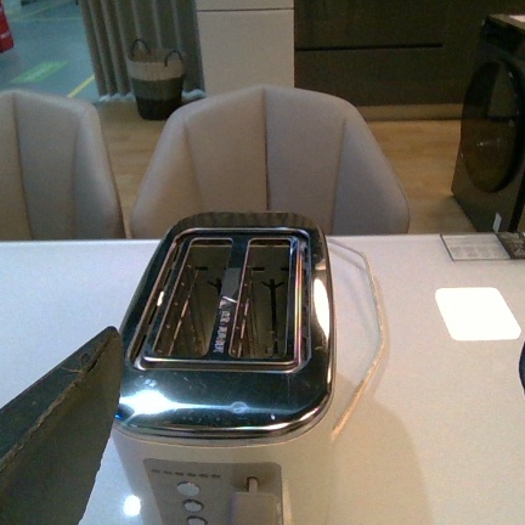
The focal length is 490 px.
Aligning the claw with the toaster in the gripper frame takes 41 millimetres left and 159 millimetres down.
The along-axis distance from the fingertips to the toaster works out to 107 millimetres.
